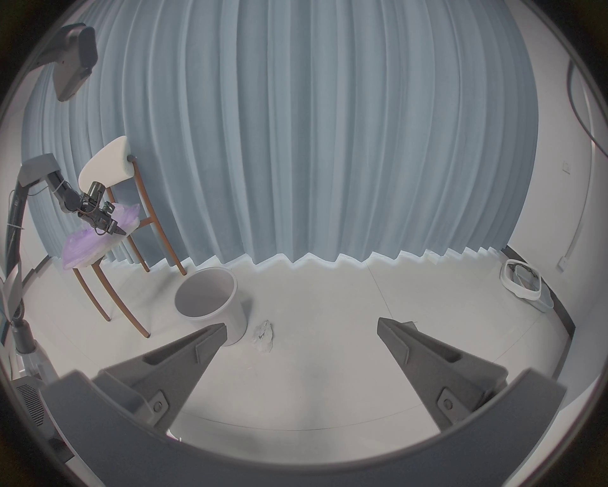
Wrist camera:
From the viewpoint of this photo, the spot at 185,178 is 0.646 m away.
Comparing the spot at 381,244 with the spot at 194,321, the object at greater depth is the spot at 381,244.
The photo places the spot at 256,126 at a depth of 0.559 m.
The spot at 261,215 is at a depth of 0.783 m.
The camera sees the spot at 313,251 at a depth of 0.958 m.
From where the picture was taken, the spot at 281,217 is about 0.834 m away.
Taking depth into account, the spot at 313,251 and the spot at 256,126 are 0.697 m apart.
